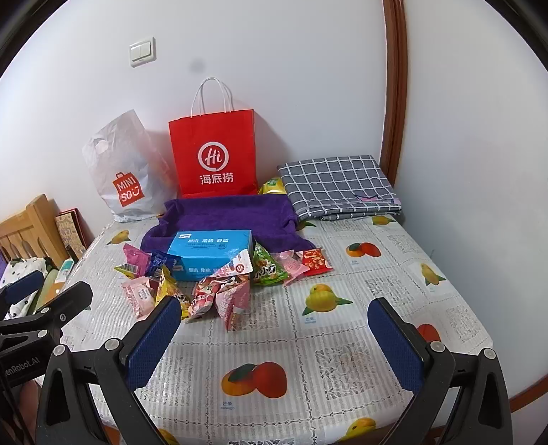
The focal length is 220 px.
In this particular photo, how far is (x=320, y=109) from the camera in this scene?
632 millimetres

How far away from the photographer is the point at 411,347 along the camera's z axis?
0.201ft

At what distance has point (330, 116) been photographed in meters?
0.647

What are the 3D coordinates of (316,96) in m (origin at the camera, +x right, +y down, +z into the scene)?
(0.133, -0.402, 0.608)

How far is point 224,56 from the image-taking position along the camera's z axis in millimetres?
499

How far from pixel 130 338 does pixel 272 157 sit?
68.6 cm

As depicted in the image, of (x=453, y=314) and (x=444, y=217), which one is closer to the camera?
(x=453, y=314)

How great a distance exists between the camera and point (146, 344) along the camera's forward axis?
66 mm

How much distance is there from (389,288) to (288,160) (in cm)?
51.1

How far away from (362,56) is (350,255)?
0.642 metres

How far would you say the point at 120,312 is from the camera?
0.301m

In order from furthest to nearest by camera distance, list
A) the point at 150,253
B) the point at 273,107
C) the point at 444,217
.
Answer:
the point at 273,107, the point at 444,217, the point at 150,253

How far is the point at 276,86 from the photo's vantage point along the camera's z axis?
0.579 metres

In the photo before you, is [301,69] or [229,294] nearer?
[229,294]

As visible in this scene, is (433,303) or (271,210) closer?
(433,303)

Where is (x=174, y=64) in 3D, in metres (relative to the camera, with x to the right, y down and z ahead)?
(-0.295, -0.480, 0.486)

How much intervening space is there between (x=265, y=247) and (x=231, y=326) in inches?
7.59

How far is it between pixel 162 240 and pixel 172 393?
0.325 metres

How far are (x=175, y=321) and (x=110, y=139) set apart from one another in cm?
56.6

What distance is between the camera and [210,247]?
14.77 inches

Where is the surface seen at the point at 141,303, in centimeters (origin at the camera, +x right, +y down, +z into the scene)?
(-22.2, 13.3, 30.3)

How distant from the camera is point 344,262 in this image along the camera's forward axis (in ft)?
1.381

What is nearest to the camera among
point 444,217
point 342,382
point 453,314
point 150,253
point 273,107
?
point 342,382
